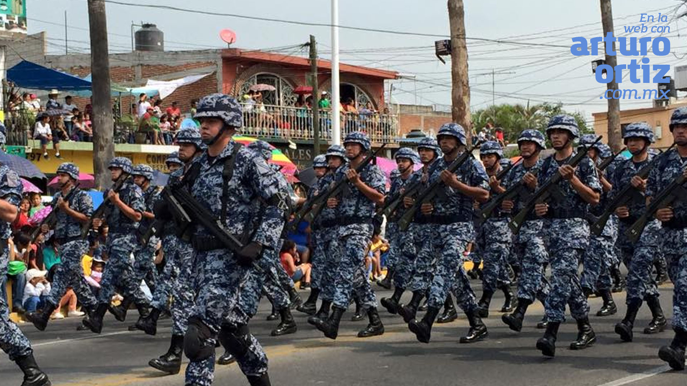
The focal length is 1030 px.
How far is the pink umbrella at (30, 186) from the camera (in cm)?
1551.6
